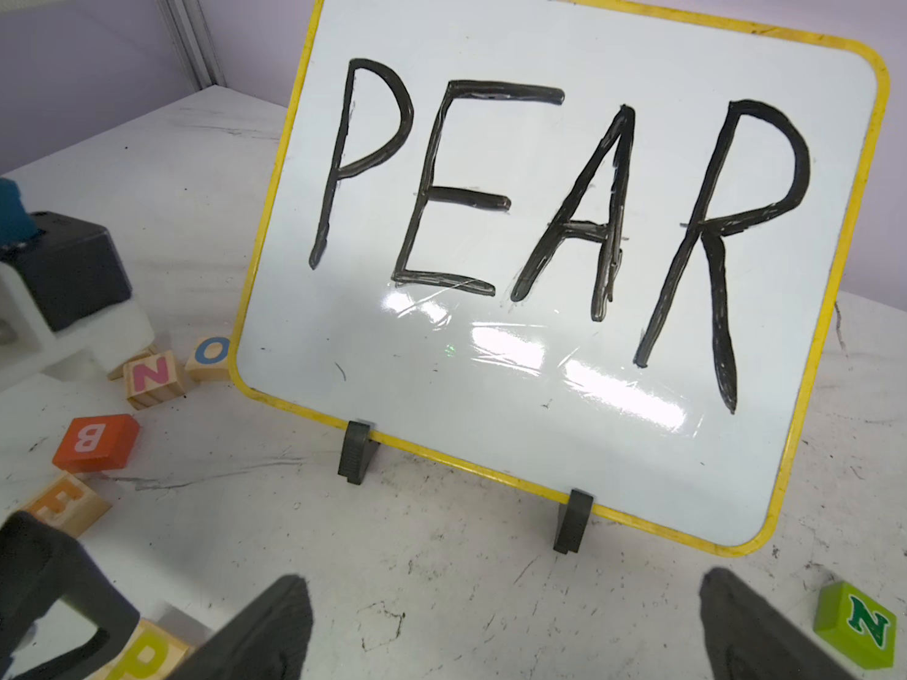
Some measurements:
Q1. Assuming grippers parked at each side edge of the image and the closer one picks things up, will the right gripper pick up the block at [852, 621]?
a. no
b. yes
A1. b. yes

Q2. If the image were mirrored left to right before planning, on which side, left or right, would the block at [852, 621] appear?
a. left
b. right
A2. a. left

